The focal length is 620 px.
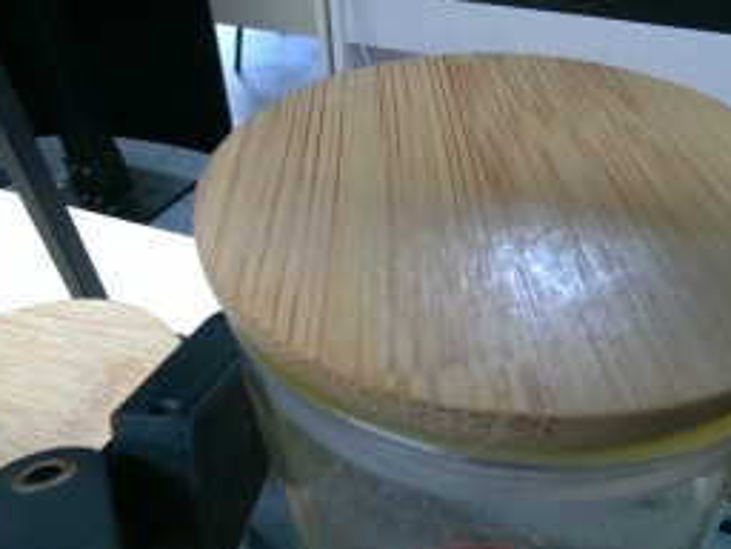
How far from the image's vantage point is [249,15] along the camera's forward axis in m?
1.606

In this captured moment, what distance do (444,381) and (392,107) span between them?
0.041m

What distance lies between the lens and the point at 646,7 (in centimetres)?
11.3

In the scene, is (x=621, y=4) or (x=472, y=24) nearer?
(x=621, y=4)

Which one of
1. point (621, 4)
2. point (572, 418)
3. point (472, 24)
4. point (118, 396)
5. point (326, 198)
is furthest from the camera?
point (472, 24)

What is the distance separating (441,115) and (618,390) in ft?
0.134

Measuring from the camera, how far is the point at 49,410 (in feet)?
0.453

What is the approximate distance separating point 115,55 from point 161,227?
1.209 feet

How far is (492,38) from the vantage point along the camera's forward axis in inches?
54.93

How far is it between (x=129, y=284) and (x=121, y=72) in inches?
47.16

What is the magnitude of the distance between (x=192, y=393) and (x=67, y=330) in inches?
3.87

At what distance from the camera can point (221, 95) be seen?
1373 mm

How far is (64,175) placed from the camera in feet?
5.029

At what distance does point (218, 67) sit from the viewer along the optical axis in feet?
4.385

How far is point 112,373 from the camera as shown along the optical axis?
0.145m

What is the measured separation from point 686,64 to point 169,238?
4.066ft

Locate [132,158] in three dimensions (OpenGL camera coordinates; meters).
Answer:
(-0.605, 0.303, -1.717)

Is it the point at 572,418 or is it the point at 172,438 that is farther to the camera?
the point at 172,438

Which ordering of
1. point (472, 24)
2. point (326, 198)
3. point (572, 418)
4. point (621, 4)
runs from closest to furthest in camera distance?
point (572, 418) < point (326, 198) < point (621, 4) < point (472, 24)

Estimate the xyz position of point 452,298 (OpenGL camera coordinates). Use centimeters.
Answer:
(0.6, -0.2, -4.4)

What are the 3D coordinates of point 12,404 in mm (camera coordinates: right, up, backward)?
(-75, -28, -140)

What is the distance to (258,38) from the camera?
8.096 ft

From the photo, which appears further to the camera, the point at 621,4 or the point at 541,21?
the point at 541,21
